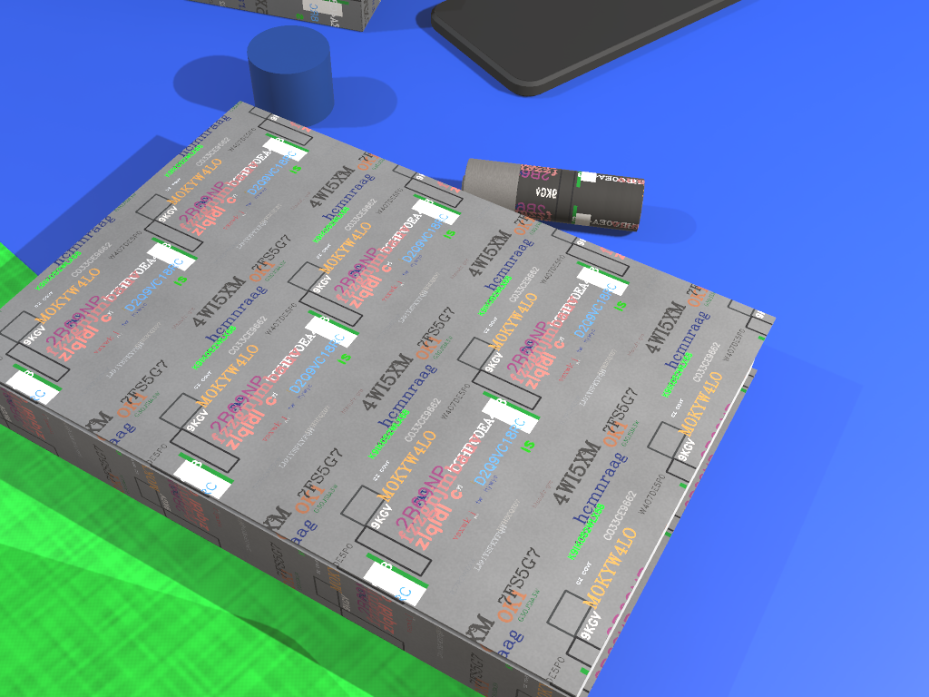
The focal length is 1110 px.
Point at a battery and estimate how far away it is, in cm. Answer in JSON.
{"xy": [558, 193], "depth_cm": 43.0}
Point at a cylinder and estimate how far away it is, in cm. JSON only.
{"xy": [292, 73], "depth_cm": 45.8}
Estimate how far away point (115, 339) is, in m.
0.36
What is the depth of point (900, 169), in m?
0.47
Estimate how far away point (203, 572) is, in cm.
34.0
